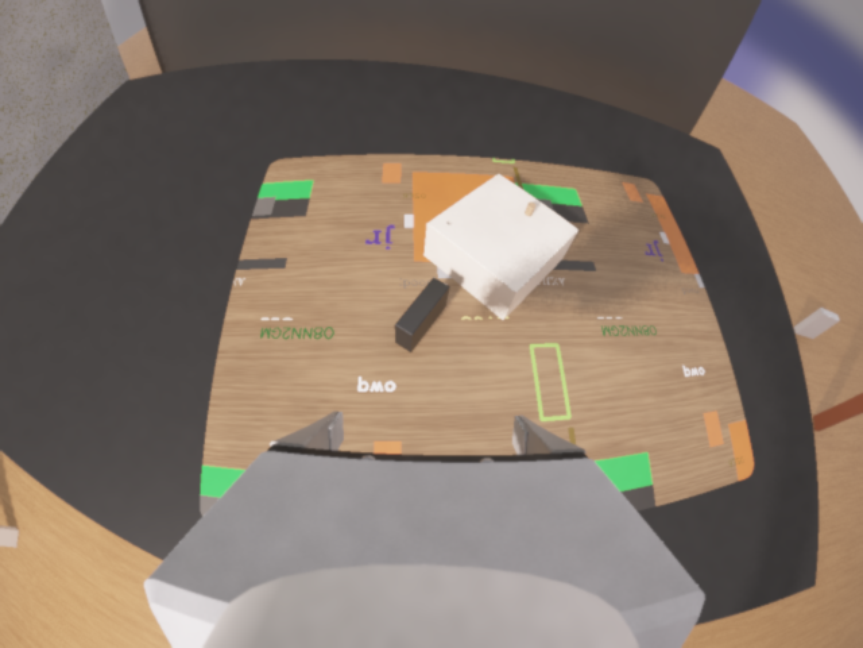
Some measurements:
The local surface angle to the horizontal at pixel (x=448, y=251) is 90 deg.
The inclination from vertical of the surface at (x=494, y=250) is 90 deg.
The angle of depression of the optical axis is 62 deg.
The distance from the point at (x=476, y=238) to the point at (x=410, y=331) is 9.3 centimetres.
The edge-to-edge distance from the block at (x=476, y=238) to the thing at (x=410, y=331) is 2.5 centimetres.
